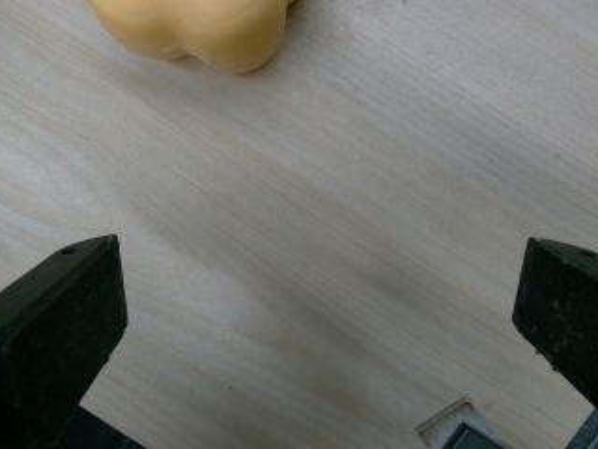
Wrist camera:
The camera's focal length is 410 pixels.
Q: How far are the toy at (197,28) and the spot at (21,221) from each other?
A: 0.093 meters
Q: Which is the more faraway one, the toy at (197,28) or the spot at (456,277)?
A: The spot at (456,277)
Q: Could you tell me how far apart the spot at (456,277) and the spot at (445,401) really are?
A: 0.042 meters
Q: How far away does the spot at (219,92) sit from the point where this was shot?
A: 0.130 meters
